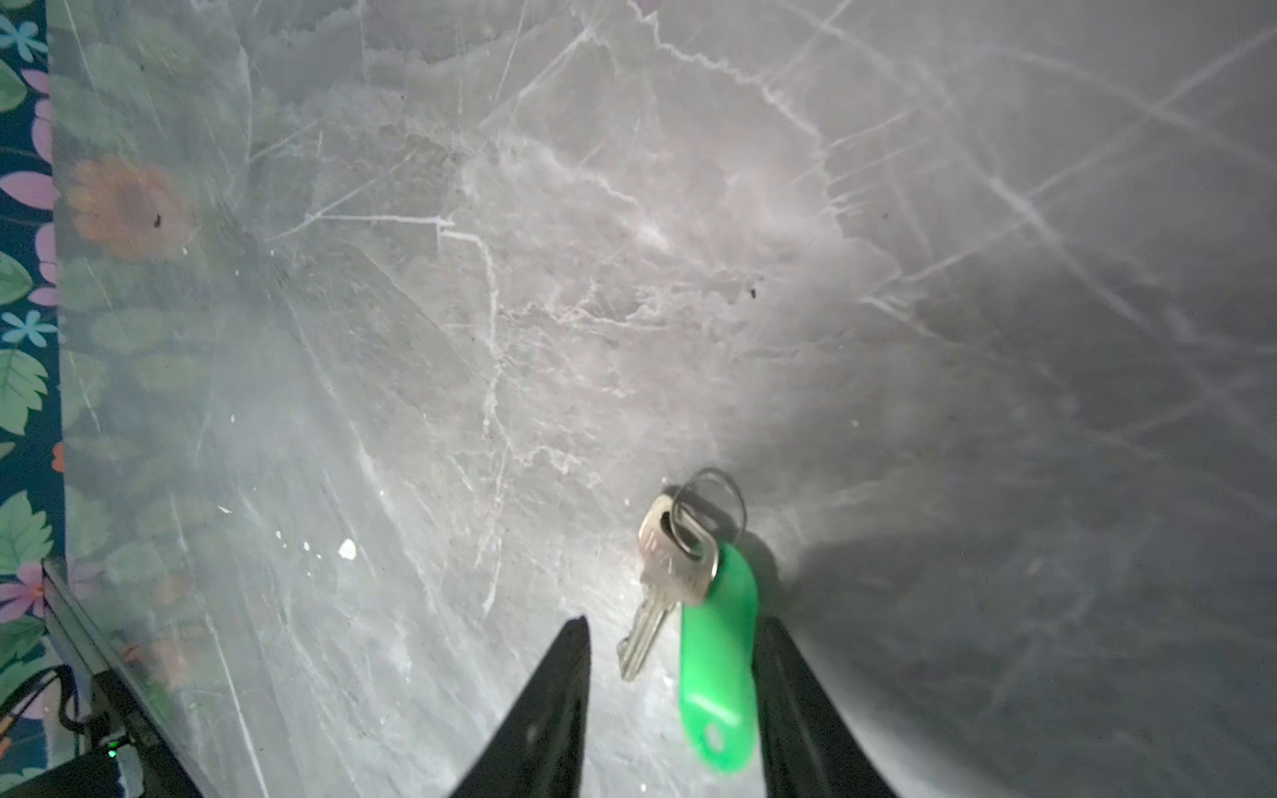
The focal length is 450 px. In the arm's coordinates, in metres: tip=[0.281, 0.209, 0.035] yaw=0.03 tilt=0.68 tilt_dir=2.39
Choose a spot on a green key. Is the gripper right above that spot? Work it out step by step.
Green key: pixel (715, 664)
Spot straight below the gripper: (697, 606)
Gap right in the picture ~ 0.005 m
Gap up in the picture ~ -0.011 m
Picture right, in the arm's axes = (cos(yaw), sin(yaw)) = (cos(0.03), sin(0.03)) = (1.000, 0.030)
Picture up, in the arm's axes = (-sin(yaw), cos(yaw)) = (-0.030, 1.000)
Move = gap right * picture right + gap up * picture up = 0.005 * (1.000, 0.030) + (-0.011) * (-0.030, 1.000) = (0.005, -0.011) m
Goal = tip + move = (0.281, 0.209) + (0.005, -0.011) = (0.286, 0.198) m
Distance to move = sqrt(0.005**2 + (-0.011)**2) = 0.012 m
Lined up (within 0.02 m)? 0.012 < 0.02, so yes
